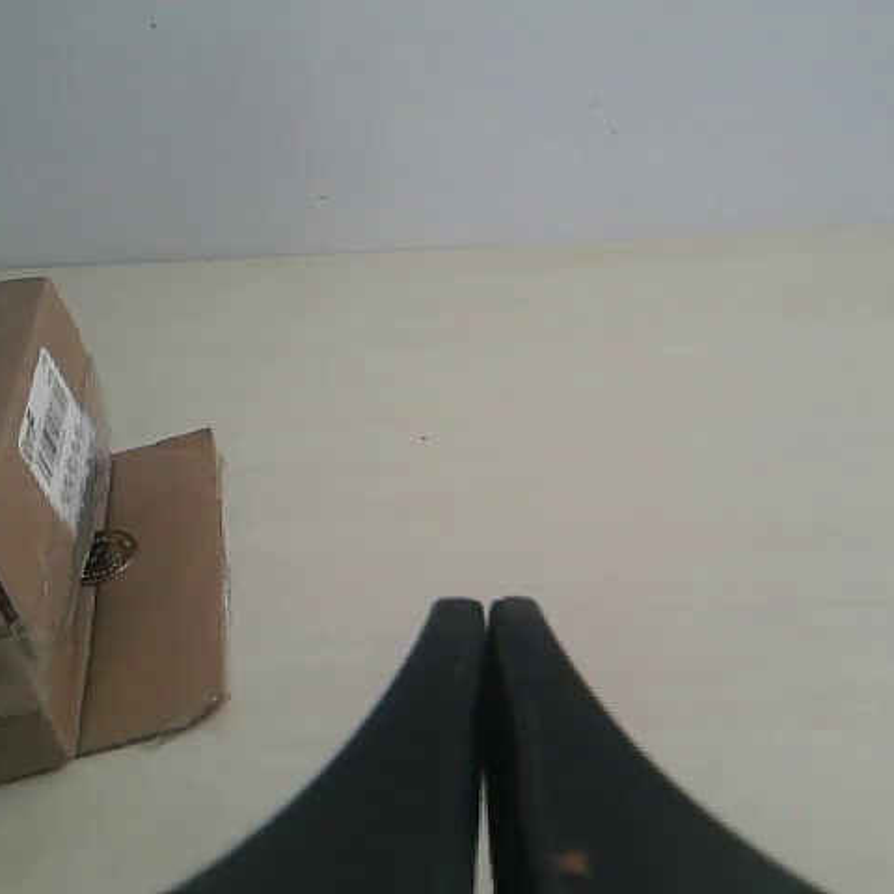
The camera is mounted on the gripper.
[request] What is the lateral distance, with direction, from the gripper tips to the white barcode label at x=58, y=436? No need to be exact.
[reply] Left by 6 inches.
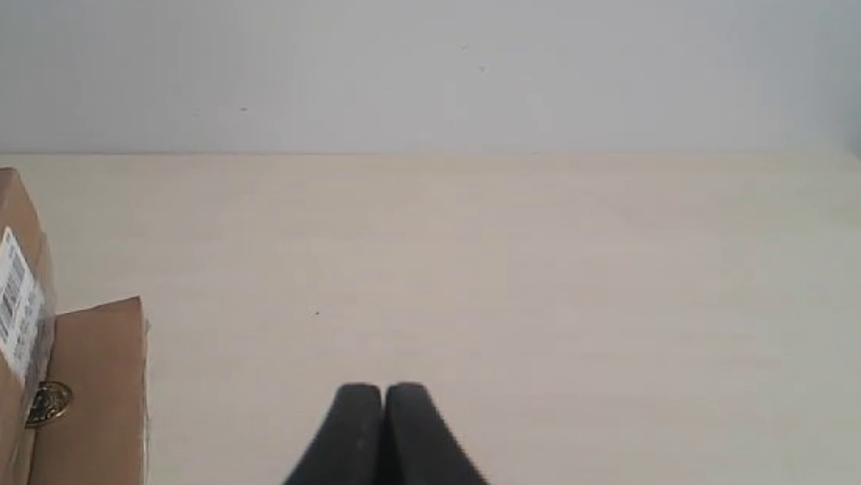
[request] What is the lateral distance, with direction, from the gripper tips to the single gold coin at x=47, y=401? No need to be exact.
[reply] Left by 7 inches.
